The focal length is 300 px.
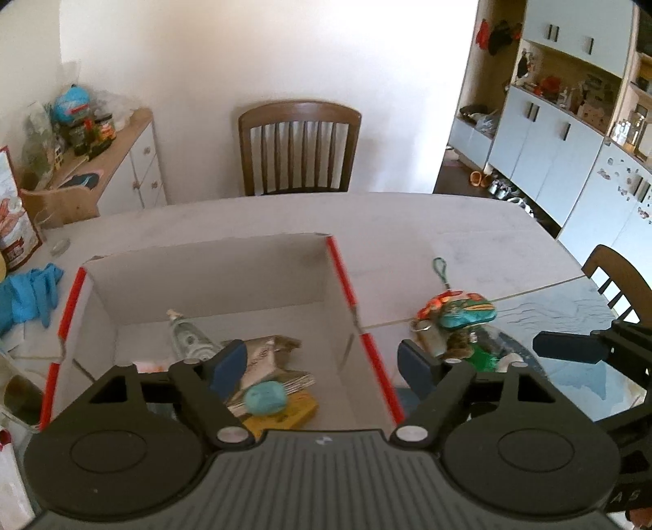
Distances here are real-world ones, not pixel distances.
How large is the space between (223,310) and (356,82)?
3.407ft

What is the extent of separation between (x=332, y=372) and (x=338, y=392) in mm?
24

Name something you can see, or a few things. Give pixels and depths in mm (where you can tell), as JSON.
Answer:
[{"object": "blue placemat", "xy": [571, 321], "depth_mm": 391}, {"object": "red snack bag", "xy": [14, 228]}, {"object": "cluttered sideboard", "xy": [122, 162], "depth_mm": 622}, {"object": "wooden chair", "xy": [299, 147], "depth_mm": 1093}, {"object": "cardboard box", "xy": [203, 261], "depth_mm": 296}, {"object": "grey tape dispenser", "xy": [189, 338], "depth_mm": 282}]

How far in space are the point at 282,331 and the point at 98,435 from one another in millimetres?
301

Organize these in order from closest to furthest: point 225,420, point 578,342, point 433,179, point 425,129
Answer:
point 225,420
point 578,342
point 425,129
point 433,179

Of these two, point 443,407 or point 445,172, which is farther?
point 445,172

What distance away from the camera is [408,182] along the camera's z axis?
4.644ft

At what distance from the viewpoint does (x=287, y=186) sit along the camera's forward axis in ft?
3.894

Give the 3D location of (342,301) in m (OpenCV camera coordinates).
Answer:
(0.018, 0.027, 0.283)

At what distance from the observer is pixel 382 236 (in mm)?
492

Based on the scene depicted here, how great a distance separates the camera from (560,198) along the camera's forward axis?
168.9 cm

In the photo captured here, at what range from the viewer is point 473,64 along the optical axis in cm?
220.6

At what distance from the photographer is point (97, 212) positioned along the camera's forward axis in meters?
0.491

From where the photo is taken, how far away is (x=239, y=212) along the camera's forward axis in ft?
1.663

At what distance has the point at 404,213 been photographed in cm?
54.7

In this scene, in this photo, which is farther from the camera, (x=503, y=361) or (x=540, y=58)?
(x=540, y=58)

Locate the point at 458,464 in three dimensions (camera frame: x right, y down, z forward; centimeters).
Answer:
(2.6, 3.7, 4.6)

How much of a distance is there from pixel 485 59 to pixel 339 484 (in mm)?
3415
